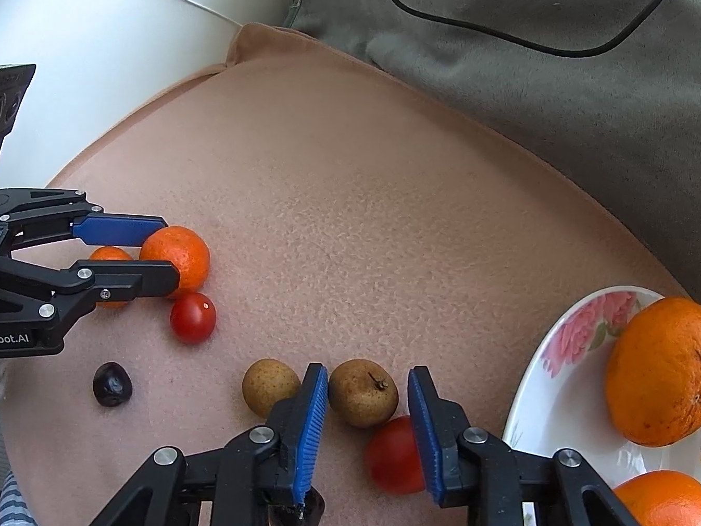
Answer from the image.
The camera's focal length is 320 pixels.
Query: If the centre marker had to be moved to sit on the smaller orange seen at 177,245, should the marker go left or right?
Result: left
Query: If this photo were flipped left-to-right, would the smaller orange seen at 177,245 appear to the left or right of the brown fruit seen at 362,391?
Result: right
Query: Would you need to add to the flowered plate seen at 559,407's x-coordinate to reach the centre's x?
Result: no
